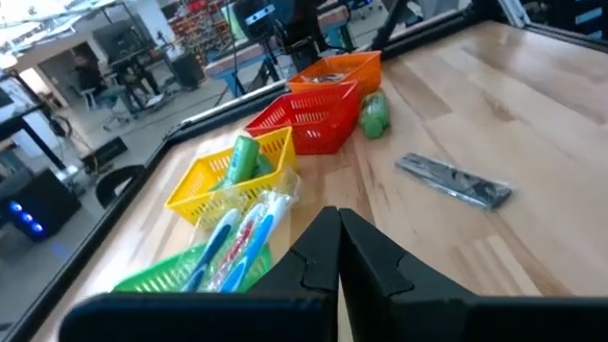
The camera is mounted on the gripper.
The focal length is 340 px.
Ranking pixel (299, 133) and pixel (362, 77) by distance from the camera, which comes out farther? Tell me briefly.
Pixel (362, 77), by depth.
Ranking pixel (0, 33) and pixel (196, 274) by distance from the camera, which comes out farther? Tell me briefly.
Pixel (0, 33), by depth.
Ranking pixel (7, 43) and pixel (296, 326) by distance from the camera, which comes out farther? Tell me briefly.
Pixel (7, 43), by depth.
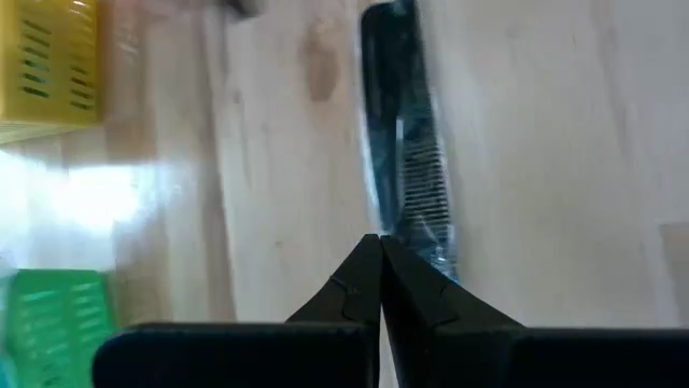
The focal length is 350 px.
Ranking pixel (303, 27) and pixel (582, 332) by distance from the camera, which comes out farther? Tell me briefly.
Pixel (303, 27), by depth.
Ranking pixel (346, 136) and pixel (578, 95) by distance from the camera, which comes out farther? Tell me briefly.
Pixel (346, 136), by depth.
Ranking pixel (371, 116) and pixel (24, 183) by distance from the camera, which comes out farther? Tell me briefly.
Pixel (24, 183), by depth.
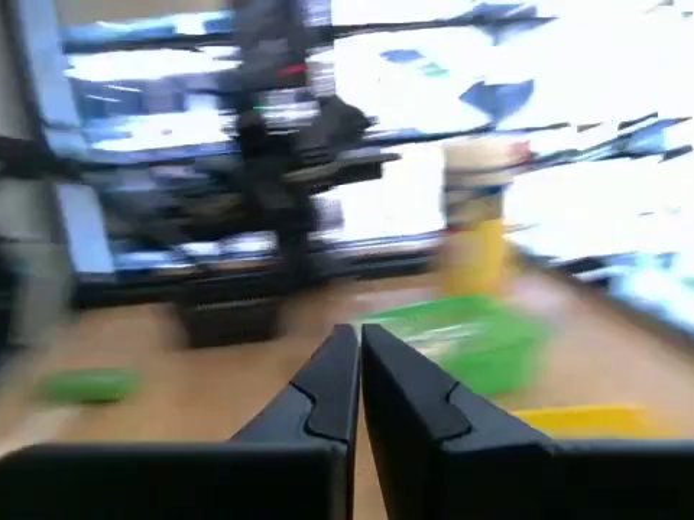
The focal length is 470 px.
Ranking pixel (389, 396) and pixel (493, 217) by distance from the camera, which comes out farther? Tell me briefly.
Pixel (493, 217), by depth.
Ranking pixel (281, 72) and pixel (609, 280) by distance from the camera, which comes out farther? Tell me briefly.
Pixel (281, 72), by depth.
